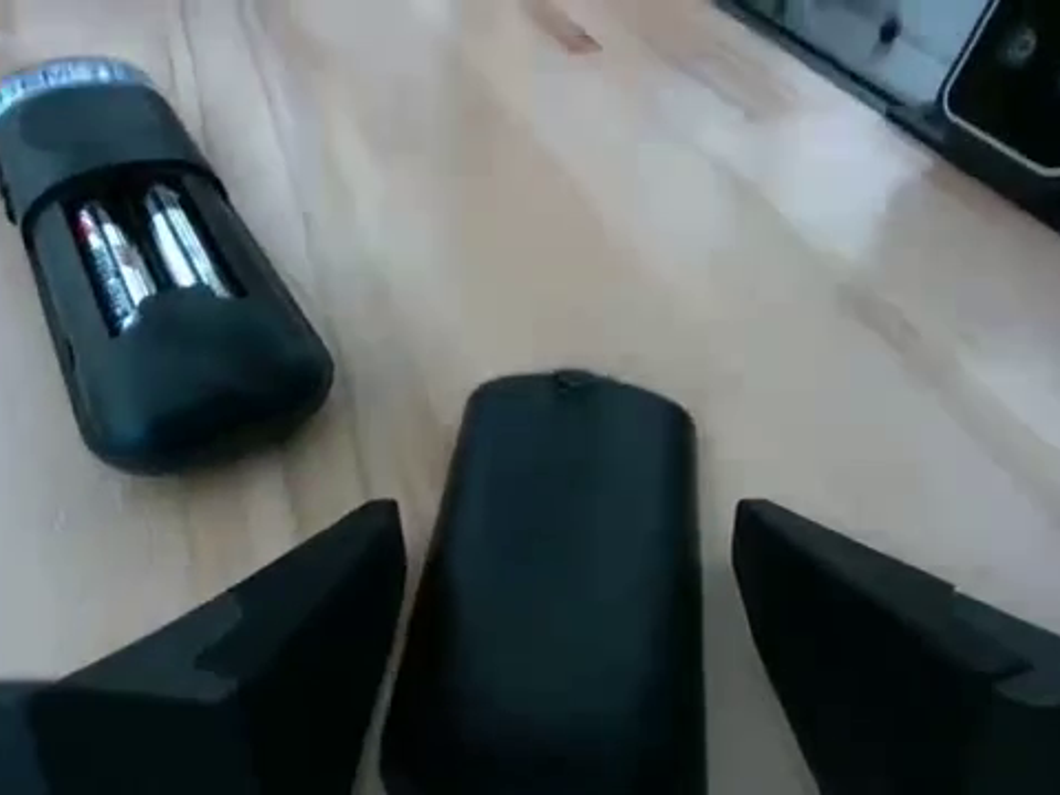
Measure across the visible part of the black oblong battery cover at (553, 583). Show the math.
Real size ≈ 3.9 cm
Edges: (422, 583), (698, 583)
Size in the image = 698 - 422 = 276 px
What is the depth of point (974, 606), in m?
0.071
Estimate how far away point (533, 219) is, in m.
0.169
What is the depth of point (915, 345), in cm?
14.6
